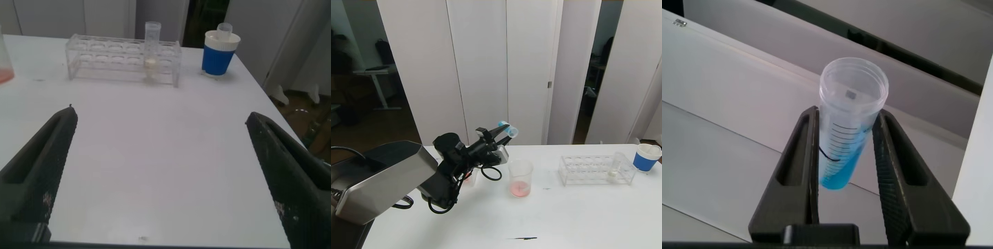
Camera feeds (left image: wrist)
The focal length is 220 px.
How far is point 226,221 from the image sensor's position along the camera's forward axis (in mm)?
270

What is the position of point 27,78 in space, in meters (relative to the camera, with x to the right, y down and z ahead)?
(-0.296, -0.099, 0.453)

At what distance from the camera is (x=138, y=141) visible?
35.1 cm

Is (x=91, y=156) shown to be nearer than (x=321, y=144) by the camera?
Yes

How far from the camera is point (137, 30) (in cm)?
135.1

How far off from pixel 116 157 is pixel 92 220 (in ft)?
0.314

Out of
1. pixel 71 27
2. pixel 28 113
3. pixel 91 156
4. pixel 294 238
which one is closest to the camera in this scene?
pixel 294 238

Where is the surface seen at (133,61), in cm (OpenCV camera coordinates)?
(-7.2, -13.9, 49.5)

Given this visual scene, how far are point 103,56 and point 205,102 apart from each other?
0.250m

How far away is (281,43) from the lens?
150.2 centimetres

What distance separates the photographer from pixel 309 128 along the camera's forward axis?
1.148m

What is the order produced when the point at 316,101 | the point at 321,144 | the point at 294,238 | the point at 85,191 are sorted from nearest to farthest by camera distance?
the point at 294,238
the point at 85,191
the point at 321,144
the point at 316,101

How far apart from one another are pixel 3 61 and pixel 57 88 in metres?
0.117

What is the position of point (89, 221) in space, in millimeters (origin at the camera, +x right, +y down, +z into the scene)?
(-86, 109, 244)

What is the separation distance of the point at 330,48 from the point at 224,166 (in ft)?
6.197

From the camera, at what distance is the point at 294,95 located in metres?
1.972

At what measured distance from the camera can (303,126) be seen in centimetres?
165.4

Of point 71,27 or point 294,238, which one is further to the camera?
point 71,27

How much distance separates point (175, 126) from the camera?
0.389 m

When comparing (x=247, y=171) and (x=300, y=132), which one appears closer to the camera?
(x=247, y=171)

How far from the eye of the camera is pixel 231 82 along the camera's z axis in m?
0.543

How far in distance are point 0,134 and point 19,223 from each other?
1.110 feet

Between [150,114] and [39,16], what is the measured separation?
126.8cm
